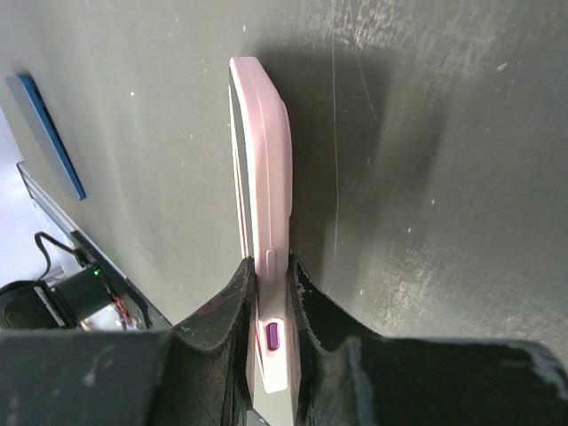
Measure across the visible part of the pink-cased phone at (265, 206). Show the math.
Actual span ≈ 14.8 cm
Edges: (256, 59), (278, 391)
Apparent span = √((278 − 256)² + (391 − 59)²) = 333 px
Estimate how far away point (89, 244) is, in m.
0.514
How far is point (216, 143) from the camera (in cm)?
19.6
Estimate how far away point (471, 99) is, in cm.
10.2
